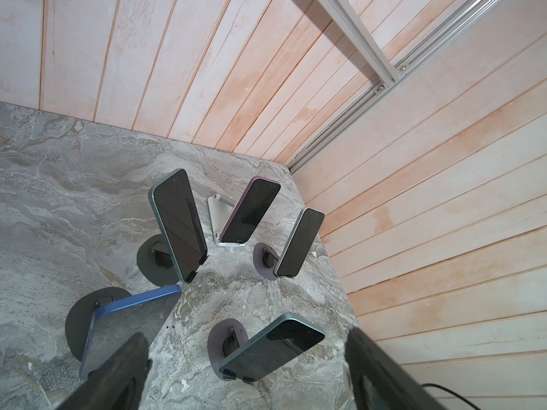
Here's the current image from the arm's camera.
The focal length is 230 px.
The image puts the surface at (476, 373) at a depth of 58.8 centimeters.
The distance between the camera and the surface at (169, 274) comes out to 36.1 centimeters.
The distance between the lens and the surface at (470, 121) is 60.3 centimeters.
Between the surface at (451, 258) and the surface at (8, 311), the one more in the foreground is the surface at (8, 311).
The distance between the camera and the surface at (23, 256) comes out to 24.5 centimeters.
